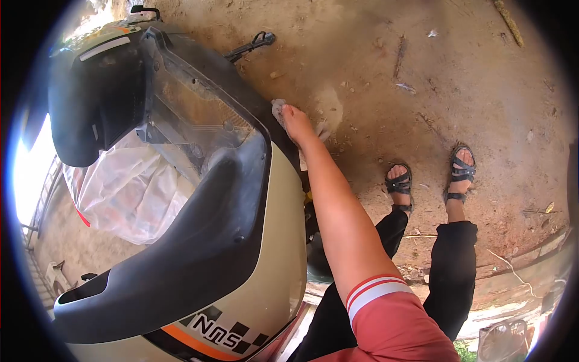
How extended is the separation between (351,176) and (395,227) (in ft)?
0.900

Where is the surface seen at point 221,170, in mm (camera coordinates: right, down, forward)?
(-178, -35, 392)

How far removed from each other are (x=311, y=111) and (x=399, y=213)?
1.466 ft

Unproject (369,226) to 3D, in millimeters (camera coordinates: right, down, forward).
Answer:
(96, 56, 241)

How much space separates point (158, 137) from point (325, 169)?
0.583m

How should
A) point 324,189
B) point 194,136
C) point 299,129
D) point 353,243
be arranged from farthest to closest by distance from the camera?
point 194,136 > point 299,129 > point 324,189 > point 353,243

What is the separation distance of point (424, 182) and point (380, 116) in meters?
0.283

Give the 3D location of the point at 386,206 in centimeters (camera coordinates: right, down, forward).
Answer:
(35.6, 8.3, 70.6)

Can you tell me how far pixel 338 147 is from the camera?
62.8cm

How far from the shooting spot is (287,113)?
416 mm

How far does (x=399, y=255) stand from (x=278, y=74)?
1059mm

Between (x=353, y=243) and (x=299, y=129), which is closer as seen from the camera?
(x=353, y=243)

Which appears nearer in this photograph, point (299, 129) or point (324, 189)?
point (324, 189)

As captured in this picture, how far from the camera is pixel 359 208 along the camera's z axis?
0.840 ft

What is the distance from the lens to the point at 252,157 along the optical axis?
0.391 meters

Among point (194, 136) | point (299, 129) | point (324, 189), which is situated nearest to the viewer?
point (324, 189)

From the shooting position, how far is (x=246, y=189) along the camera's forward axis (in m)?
0.333

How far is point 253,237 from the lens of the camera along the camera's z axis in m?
0.245

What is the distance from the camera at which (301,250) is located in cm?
34.0

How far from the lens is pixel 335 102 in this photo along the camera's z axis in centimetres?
52.2

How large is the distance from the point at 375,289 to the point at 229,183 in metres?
0.327

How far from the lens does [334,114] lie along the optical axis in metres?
0.549
